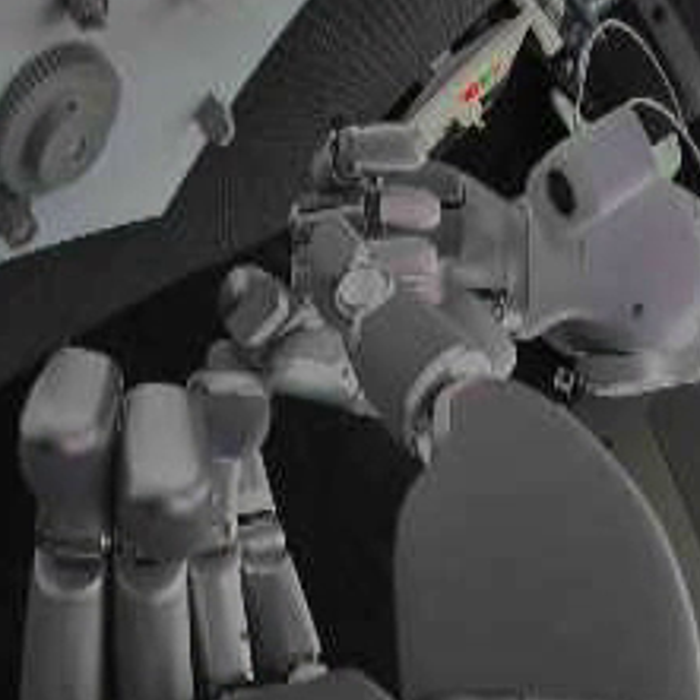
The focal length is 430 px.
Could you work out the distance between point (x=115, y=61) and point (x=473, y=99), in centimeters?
164.3 centimeters
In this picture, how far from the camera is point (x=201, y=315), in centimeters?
96.3 centimeters
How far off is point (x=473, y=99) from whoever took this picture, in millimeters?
1541 millimeters
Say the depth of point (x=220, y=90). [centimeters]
25.1 centimeters
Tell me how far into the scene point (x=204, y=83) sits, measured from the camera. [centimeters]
23.1 centimeters
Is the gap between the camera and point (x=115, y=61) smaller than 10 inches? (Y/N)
Y
